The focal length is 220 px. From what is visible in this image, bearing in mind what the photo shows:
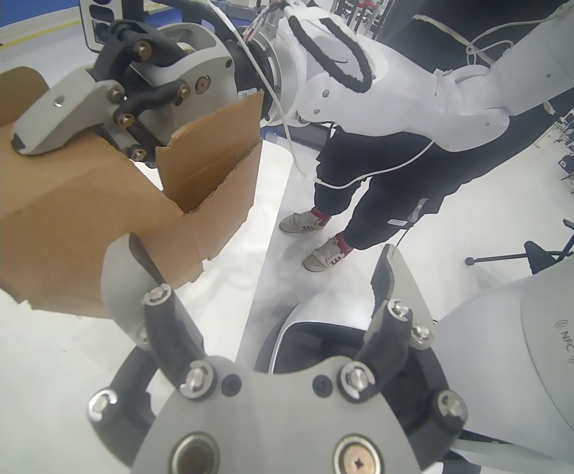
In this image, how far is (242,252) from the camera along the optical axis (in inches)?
14.64

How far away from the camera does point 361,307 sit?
0.779 m

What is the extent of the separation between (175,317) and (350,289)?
1.213 metres

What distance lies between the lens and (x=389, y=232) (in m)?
0.830

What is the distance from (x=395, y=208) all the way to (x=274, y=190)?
45.6 cm

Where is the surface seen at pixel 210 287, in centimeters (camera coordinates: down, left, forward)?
(7.6, 10.3, 32.3)

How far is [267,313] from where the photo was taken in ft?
3.329

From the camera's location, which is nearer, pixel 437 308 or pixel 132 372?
pixel 132 372

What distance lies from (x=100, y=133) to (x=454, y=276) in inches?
76.05

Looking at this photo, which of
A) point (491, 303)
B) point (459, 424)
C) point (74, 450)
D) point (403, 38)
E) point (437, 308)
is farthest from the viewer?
point (437, 308)

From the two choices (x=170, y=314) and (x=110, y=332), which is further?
(x=110, y=332)

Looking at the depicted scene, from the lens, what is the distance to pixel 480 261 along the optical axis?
1507mm

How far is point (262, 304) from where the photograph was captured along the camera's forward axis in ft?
3.400

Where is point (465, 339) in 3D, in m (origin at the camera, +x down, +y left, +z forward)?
(0.135, -0.249, 0.270)

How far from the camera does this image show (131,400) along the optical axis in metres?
0.066

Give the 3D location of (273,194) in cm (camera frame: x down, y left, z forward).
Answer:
(-9.3, 1.1, 47.1)

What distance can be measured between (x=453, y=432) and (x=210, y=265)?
1.080 ft

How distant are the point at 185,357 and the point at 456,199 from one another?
2.685 metres

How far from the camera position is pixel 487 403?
217 mm

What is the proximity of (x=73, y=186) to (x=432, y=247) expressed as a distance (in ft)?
6.413

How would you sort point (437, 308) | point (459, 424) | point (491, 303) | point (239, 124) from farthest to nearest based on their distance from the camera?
1. point (437, 308)
2. point (491, 303)
3. point (239, 124)
4. point (459, 424)

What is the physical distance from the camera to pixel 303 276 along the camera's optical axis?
3.812ft
